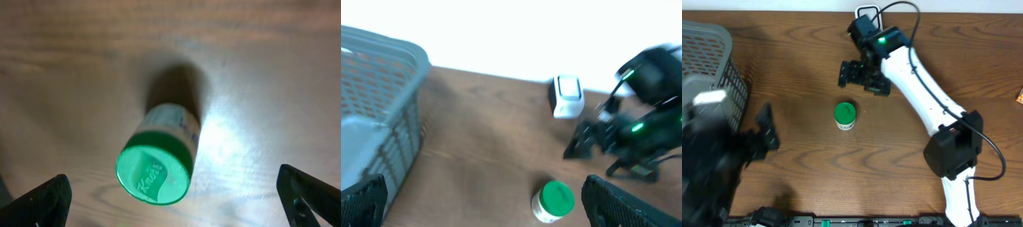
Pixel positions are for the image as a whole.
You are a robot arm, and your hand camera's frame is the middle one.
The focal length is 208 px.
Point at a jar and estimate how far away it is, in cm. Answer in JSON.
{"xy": [554, 201], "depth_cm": 41.0}
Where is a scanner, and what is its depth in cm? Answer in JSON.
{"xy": [568, 97], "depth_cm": 62.4}
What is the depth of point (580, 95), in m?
0.63
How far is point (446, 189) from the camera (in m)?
0.48
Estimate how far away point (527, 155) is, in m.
0.56
